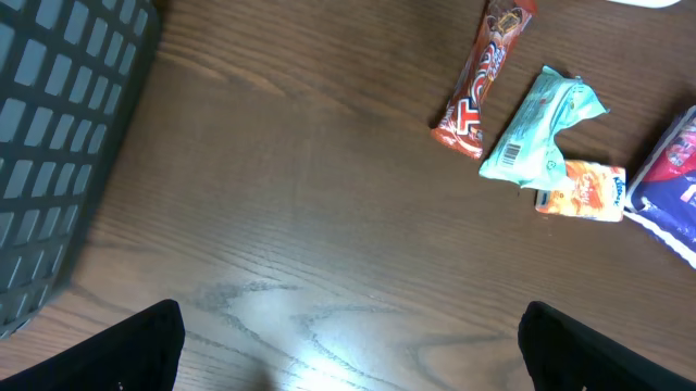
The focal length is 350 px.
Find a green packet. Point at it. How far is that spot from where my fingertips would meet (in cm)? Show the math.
Where the fingertips would meet: at (347, 321), depth ≈ 9.5 cm
Green packet: at (525, 162), depth ≈ 33.2 cm
Ahead = object depth - fingertip depth = 33.2 - 9.5 = 23.7 cm
Right of the fingertips ≈ 16.6 cm
Down from the fingertips ≈ -6.6 cm
Total distance = √(ahead² + right² + down²) = √(23.7² + 16.6² + (-6.6)²) = 29.7 cm
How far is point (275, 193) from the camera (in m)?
0.357
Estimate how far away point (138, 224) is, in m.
0.353
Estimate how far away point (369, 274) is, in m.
0.360
